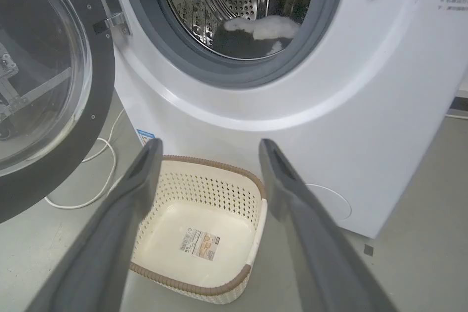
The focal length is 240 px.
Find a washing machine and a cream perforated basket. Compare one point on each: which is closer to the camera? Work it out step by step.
Washing machine: at (299, 50), depth ≈ 32.7 cm
Cream perforated basket: at (208, 210), depth ≈ 59.5 cm
Depths: 32.7 < 59.5
Answer: washing machine
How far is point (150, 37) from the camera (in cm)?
45.6
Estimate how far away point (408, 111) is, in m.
0.28
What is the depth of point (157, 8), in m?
0.45
